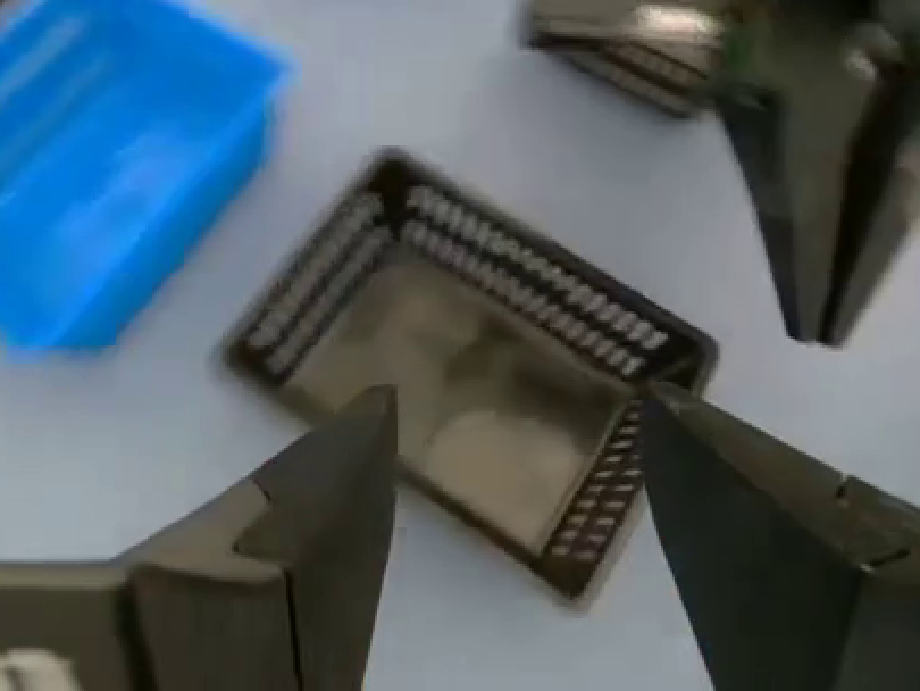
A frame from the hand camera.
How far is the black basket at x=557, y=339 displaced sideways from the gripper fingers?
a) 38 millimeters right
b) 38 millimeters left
a) 38 millimeters right
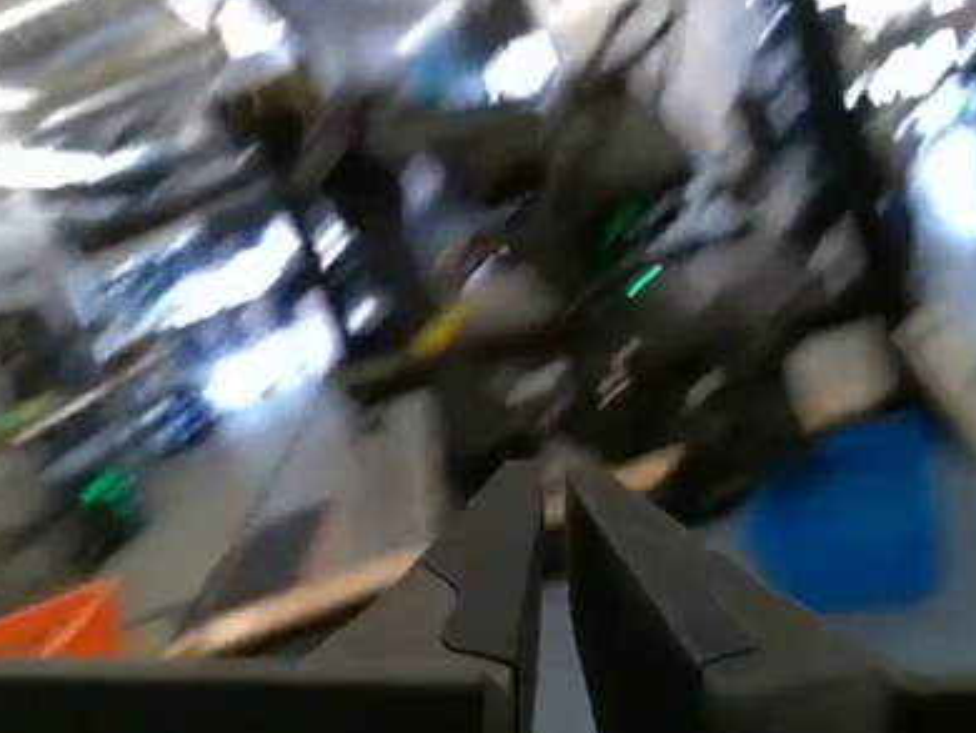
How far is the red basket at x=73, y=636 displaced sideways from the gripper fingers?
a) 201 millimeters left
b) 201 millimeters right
a) 201 millimeters left
